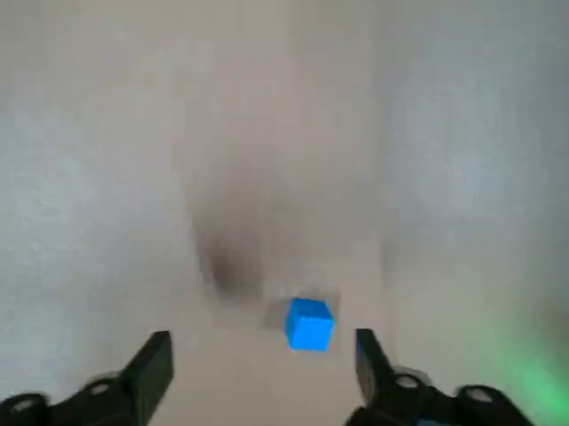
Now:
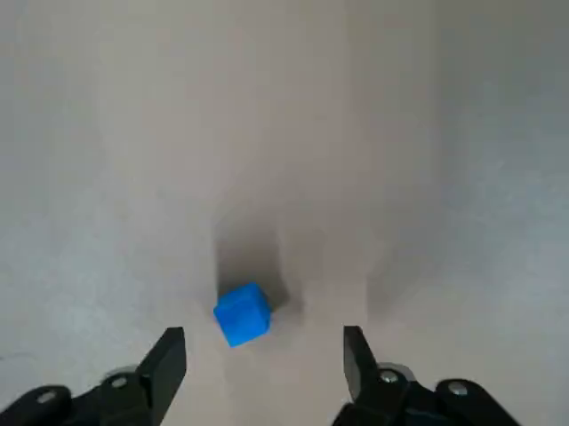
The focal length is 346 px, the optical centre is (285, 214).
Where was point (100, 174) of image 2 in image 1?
out of view
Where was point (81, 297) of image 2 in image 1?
out of view
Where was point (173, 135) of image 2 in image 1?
out of view
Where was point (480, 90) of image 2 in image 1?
out of view
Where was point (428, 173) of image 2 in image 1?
out of view
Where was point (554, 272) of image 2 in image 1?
out of view
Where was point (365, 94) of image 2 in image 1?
out of view
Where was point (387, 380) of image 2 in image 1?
on the gripper
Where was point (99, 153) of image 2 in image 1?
out of view
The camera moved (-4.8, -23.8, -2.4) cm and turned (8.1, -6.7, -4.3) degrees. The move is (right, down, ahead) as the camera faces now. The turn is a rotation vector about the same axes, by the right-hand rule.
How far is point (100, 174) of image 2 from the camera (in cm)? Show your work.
In image 1: out of view, so can't triangulate
Estimated depth ≈ 16.3 cm
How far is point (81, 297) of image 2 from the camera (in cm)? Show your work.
In image 1: out of view, so can't triangulate
Estimated depth ≈ 17.2 cm
